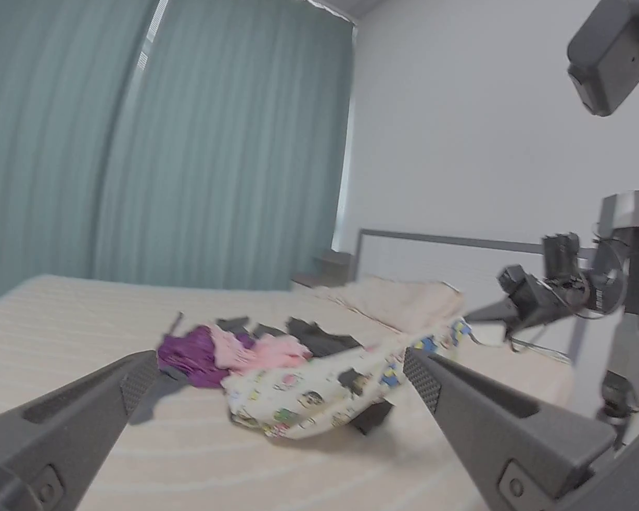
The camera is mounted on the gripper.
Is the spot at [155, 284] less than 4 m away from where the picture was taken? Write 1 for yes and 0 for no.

1

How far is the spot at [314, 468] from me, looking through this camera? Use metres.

0.41

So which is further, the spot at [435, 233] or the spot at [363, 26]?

spot at [363, 26]

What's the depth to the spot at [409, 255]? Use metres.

1.63

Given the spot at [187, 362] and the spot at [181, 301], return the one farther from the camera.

spot at [181, 301]

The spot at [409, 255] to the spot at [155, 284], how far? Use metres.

1.59

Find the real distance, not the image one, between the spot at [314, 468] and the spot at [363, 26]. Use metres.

2.99

